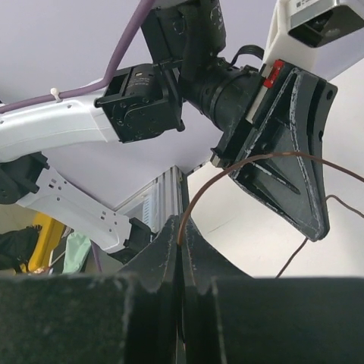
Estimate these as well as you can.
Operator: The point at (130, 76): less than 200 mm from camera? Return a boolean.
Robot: false
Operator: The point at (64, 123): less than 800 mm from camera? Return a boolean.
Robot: true
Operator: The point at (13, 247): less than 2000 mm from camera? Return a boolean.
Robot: false
